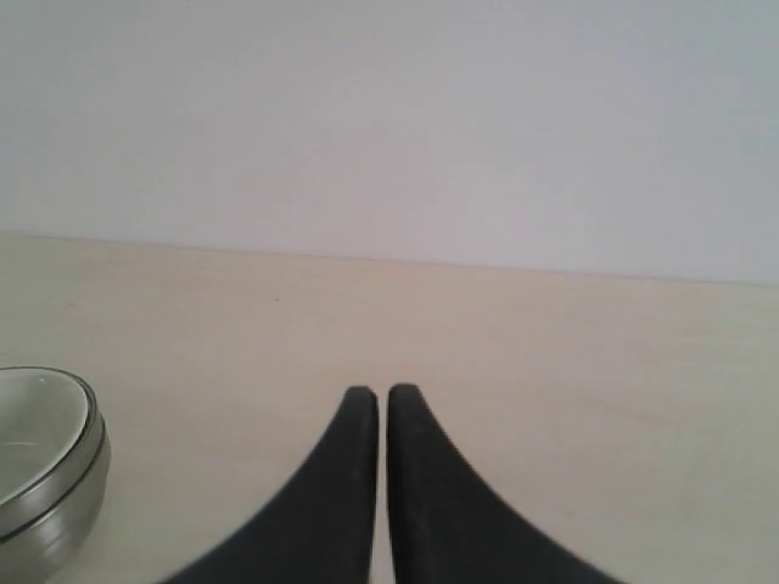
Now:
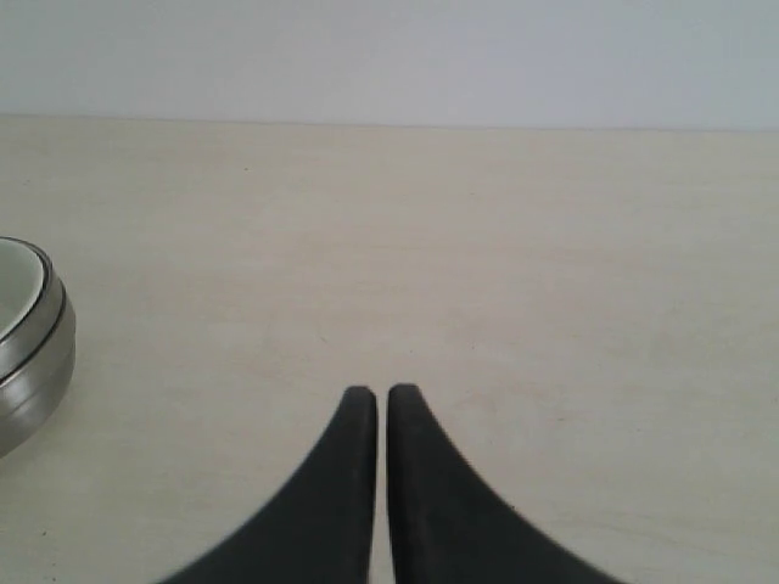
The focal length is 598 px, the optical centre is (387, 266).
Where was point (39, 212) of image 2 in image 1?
[81, 335]
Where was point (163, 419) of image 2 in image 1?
[185, 561]
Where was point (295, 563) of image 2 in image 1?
on the gripper
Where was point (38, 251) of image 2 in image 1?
[84, 385]
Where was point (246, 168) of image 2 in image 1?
[278, 298]
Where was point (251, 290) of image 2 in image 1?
[278, 424]
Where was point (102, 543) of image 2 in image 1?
out of view
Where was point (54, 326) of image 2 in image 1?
[92, 462]
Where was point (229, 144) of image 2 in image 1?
[264, 273]
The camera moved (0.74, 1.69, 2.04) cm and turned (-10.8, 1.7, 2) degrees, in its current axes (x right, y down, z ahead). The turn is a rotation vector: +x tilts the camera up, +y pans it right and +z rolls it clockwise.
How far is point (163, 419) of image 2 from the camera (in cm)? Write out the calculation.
In image 1: (185, 561)
Lens distortion: small
With the camera's turn undone = (185, 561) rotated by (10.8, -1.7, -2) degrees = (188, 440)
Disparity in x = 188 − 163 = 25 px
Pixels from centre = 188 − 387 = -199 px
Depth = (focal length × move right − pixels from centre × move ahead) / disparity = (598 × 0.74 − (-199) × 2.04) / 25 = (442.52 − (-405.96)) / 25 = 848.48 / 25 = 33.9 cm
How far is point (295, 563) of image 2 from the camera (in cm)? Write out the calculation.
In image 1: it moves with the camera, so can't triangulate
Depth by eye ≈ 6.1 cm
